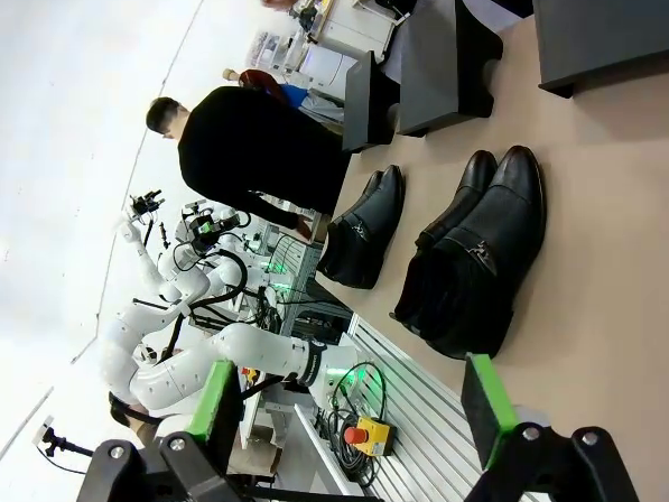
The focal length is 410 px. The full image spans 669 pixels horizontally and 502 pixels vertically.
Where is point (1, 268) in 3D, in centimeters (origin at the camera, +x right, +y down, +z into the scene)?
(-376.3, 17.8, 347.9)

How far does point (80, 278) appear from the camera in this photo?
153.13 inches

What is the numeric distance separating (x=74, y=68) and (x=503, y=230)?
182.85 inches

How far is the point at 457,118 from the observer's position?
0.634m

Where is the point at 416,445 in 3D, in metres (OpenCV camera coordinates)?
(0.167, 0.397, 0.754)

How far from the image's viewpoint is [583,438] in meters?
0.083

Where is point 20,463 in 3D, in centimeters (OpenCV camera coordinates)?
(-209.8, 140.2, 183.5)

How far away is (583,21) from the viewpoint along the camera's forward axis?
32.1cm

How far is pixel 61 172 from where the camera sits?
3.604 m

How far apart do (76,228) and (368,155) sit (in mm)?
3930

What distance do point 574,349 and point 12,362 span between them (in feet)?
14.571

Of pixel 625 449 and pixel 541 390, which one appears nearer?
pixel 625 449

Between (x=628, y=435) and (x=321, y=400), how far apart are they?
917 millimetres

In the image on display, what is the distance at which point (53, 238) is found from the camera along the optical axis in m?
3.696

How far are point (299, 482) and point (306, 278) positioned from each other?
1231 mm

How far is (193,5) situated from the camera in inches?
146.43

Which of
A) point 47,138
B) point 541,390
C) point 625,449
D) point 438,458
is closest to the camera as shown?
point 625,449

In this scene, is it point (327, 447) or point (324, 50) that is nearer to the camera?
point (327, 447)

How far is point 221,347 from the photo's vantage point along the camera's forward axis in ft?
3.150

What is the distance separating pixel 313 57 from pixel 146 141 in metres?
1.951

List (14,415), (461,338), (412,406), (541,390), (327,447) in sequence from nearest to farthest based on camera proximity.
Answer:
1. (541,390)
2. (461,338)
3. (412,406)
4. (327,447)
5. (14,415)

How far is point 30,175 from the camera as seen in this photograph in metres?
3.471

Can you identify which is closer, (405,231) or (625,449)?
(625,449)
